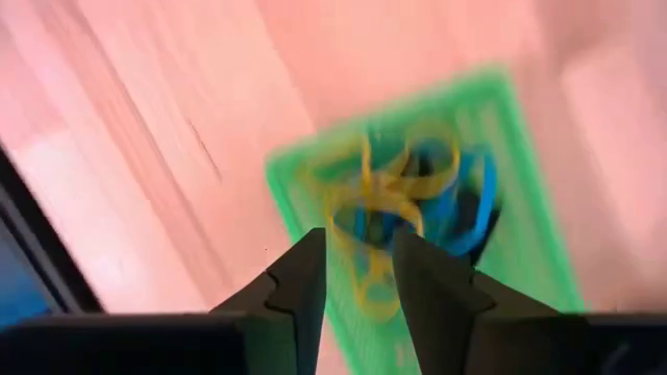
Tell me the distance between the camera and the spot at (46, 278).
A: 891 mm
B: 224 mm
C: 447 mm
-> B: 224 mm
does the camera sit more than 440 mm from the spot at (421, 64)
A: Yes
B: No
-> B: No
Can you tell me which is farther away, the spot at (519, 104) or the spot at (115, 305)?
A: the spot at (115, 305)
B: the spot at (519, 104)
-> A: the spot at (115, 305)
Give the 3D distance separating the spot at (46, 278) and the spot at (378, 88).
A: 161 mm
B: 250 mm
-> B: 250 mm
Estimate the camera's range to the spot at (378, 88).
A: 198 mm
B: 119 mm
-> A: 198 mm
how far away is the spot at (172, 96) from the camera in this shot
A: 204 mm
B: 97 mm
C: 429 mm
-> A: 204 mm
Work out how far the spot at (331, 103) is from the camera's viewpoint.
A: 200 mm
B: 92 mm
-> A: 200 mm
